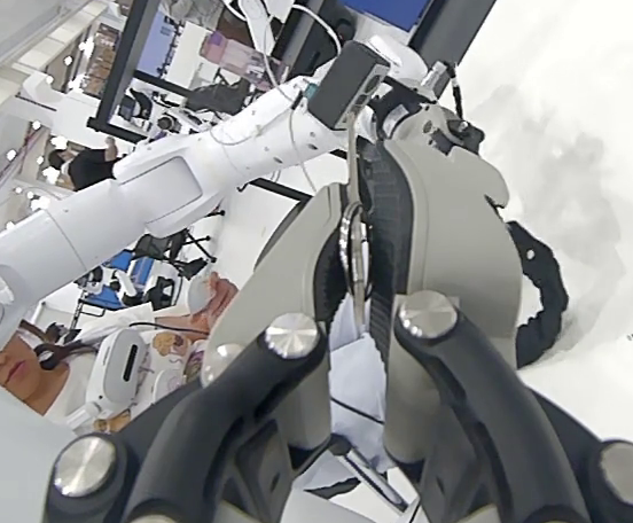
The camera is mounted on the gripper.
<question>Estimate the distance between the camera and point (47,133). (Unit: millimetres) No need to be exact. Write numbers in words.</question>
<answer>Five thousand two hundred twenty-one millimetres.</answer>
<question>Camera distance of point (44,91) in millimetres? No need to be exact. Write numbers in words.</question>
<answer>Four thousand nine hundred twenty-one millimetres.</answer>
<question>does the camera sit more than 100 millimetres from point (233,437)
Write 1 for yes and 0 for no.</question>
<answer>0</answer>
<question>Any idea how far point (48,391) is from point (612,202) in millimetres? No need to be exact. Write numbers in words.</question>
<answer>Eight hundred forty-nine millimetres.</answer>
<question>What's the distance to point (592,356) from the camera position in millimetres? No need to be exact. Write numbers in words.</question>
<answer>Four hundred thirty-five millimetres.</answer>
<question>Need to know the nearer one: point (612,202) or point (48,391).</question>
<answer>Point (612,202).</answer>
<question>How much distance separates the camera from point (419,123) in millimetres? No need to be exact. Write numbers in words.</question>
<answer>Four hundred sixty-three millimetres.</answer>
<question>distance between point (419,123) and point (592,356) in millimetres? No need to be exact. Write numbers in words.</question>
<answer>Two hundred forty-one millimetres.</answer>
